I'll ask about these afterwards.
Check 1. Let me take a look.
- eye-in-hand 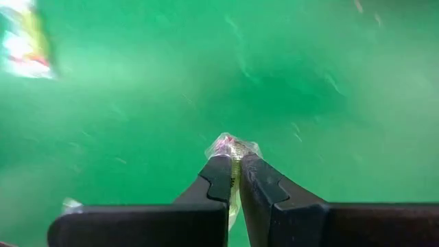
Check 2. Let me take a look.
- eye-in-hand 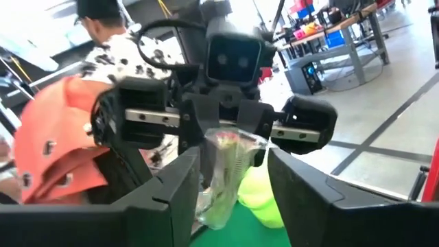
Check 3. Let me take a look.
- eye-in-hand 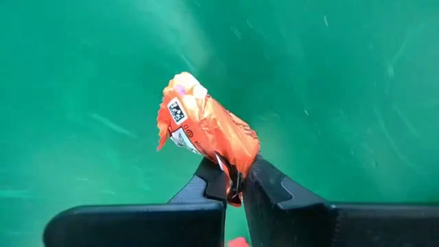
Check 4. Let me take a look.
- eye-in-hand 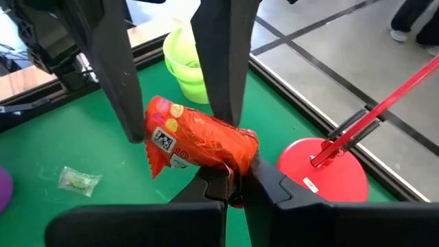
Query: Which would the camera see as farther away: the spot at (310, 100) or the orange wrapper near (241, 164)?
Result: spot at (310, 100)
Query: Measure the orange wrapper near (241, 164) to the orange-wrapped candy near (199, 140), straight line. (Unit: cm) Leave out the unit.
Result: 1.8
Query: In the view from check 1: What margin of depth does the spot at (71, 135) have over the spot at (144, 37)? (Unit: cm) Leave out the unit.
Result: 5.7
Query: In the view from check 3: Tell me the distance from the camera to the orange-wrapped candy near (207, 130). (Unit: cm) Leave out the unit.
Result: 8.0
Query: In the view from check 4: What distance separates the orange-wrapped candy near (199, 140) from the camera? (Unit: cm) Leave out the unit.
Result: 7.5
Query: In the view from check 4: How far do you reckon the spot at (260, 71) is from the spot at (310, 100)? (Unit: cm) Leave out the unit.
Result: 117.2
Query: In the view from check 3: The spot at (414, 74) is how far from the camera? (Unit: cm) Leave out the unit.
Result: 10.5
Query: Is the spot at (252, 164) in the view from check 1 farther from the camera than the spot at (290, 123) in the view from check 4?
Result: No.
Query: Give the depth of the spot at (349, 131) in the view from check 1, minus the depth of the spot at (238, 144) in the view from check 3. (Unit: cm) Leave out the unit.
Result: 8.1
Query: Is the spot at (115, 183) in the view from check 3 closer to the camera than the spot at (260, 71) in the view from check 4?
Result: Yes.
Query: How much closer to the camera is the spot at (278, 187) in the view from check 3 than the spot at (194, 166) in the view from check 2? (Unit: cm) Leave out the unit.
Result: 2.1
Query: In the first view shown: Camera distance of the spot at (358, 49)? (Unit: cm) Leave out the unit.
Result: 14.6
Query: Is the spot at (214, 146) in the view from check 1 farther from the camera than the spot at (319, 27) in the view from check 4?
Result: No.
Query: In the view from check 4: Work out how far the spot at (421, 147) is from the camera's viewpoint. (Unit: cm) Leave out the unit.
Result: 134.3
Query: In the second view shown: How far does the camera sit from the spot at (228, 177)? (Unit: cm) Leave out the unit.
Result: 12.5
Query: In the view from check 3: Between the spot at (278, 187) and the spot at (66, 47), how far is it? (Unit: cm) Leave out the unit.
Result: 12.2
